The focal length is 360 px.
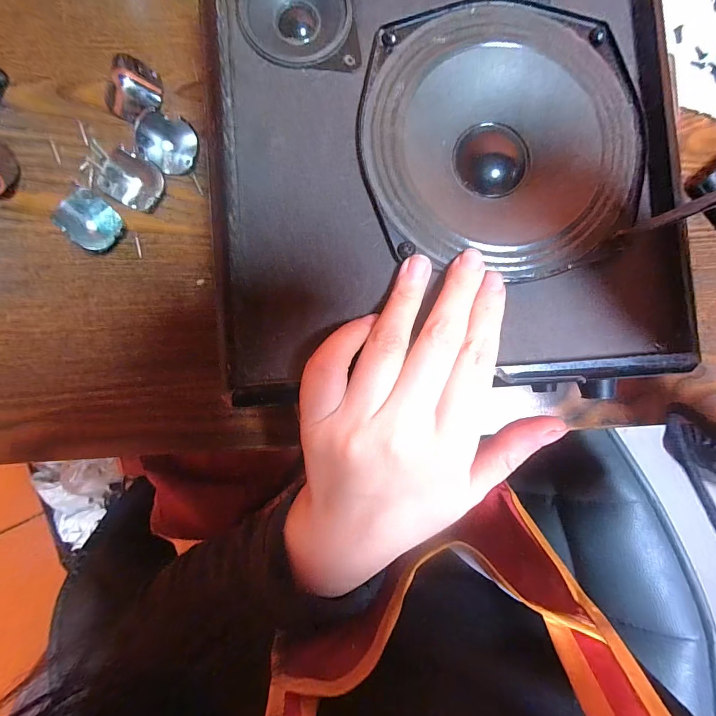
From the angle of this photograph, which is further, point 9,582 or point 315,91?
point 9,582

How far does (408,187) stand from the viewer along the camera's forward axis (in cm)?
16.0

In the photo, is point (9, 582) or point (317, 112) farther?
point (9, 582)

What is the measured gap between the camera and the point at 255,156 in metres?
0.156

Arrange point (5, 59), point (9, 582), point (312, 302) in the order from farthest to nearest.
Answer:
point (9, 582), point (5, 59), point (312, 302)

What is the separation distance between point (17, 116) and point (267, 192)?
205mm

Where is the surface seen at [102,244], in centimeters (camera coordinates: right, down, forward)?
(-15.5, -6.9, 22.3)

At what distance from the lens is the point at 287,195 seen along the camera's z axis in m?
0.158

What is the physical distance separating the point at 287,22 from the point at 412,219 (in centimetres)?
10.8

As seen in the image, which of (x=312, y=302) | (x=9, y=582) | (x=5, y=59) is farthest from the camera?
(x=9, y=582)

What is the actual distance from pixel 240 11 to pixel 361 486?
0.208m

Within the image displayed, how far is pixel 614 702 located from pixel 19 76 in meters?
0.455

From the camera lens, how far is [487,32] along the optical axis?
16.3 centimetres

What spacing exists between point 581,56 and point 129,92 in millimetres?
255

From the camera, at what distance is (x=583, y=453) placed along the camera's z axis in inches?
16.82

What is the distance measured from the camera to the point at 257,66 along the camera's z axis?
158mm

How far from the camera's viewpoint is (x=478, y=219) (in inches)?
6.53

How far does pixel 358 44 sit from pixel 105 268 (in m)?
0.197

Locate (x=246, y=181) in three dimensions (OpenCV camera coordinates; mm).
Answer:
(-48, -76, 156)

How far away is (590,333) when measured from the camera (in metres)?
0.161

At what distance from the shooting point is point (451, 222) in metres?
0.162

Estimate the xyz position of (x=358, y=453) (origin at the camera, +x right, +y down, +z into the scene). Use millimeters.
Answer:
(0, 35, 133)

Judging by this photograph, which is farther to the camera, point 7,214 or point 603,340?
point 7,214
